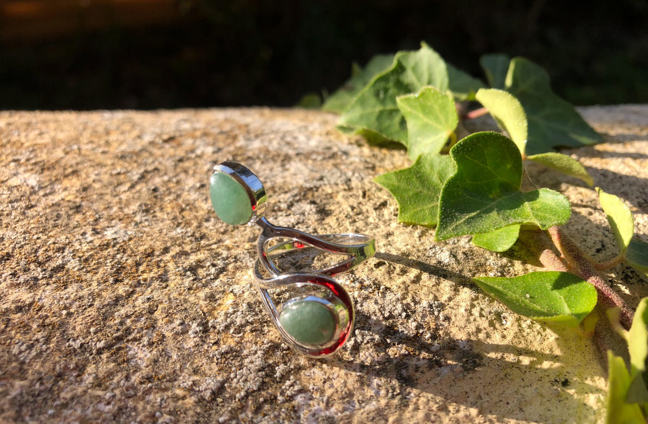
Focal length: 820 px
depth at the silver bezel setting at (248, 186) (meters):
0.132
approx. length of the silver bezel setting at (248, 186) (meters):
0.010
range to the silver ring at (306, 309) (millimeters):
124
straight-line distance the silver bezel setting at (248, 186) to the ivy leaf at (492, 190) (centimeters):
3.9
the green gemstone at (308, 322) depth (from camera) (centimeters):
12.2
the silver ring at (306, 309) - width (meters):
0.018
